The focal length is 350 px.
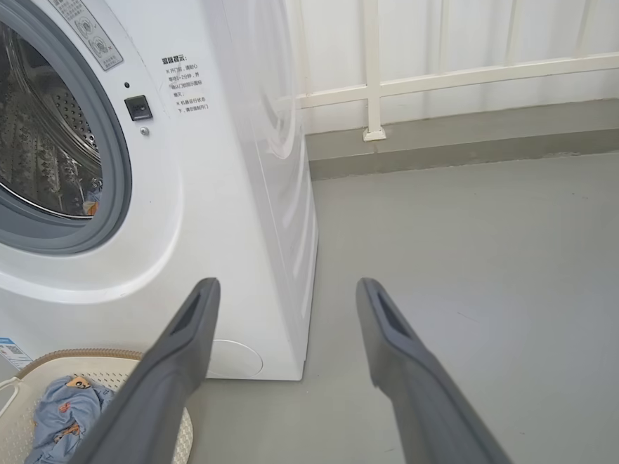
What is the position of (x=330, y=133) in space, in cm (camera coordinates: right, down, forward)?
(7.3, -33.8, 119.9)

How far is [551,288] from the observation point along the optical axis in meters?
0.650

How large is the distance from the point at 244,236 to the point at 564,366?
0.509 m

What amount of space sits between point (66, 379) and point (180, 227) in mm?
364

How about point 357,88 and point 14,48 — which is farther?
point 357,88

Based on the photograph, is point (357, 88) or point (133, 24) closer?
point (133, 24)

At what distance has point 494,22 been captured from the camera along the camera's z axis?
3.138 ft

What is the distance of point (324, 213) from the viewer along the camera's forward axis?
3.167 feet

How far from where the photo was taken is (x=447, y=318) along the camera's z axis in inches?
24.79

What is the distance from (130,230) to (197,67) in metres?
0.225

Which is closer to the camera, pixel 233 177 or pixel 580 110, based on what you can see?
pixel 233 177

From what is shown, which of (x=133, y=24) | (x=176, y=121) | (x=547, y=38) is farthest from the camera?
(x=547, y=38)

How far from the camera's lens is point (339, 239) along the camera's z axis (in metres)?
0.863

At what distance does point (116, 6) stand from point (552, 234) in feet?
2.842

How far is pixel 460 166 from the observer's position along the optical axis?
1.064m

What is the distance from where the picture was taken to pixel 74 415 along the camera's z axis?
1.572 ft

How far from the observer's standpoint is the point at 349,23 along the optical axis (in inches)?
37.81

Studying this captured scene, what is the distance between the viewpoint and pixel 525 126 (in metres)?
1.045

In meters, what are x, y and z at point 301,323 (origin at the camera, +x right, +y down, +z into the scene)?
(-0.013, 0.149, 0.557)

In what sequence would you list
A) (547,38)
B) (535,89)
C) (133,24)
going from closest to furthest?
(133,24) → (547,38) → (535,89)

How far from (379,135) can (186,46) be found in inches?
35.70

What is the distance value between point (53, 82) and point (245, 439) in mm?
691

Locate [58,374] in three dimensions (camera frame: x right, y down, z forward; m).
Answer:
(-0.396, 0.227, 0.502)
